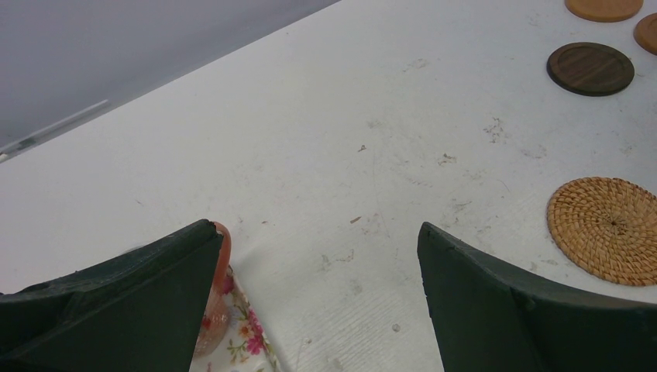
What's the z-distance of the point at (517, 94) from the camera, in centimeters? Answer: It's 40.1 cm away.
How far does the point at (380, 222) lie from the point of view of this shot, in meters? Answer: Maybe 0.341 m.
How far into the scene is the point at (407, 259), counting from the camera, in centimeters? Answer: 31.8 cm.
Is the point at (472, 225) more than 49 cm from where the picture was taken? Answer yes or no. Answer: No.
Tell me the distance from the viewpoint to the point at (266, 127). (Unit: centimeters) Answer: 43.0 cm, roughly.
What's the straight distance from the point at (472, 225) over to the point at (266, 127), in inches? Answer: Looks like 10.6 in.
